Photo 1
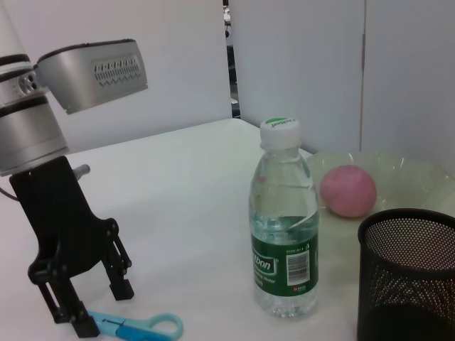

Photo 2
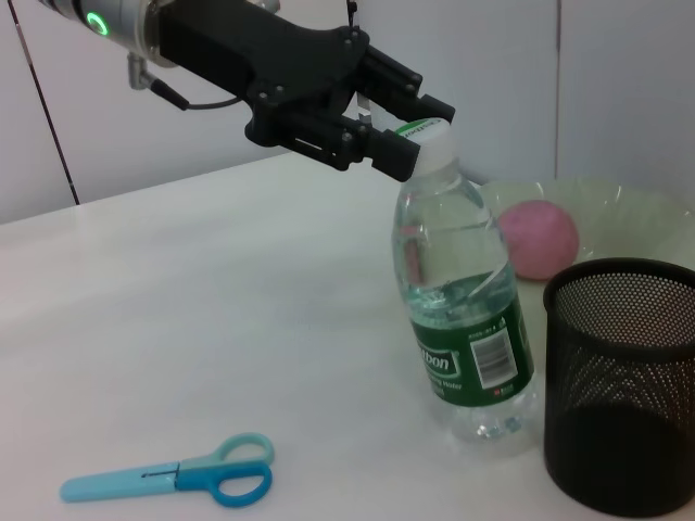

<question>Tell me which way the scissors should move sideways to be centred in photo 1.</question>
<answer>right</answer>
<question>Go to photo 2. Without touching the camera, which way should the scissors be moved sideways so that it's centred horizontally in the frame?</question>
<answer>right</answer>
